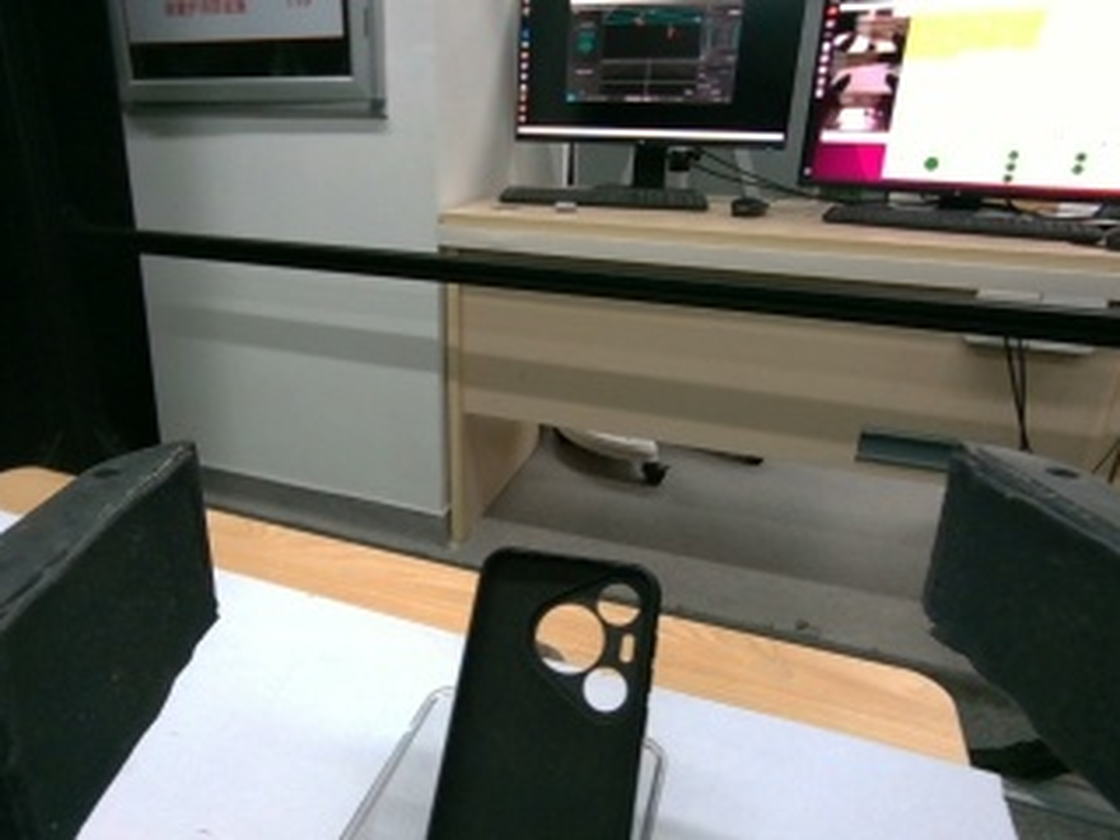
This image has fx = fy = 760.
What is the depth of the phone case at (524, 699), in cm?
30.9
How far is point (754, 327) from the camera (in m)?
1.355
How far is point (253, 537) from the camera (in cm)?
61.1
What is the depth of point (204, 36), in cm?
150.0
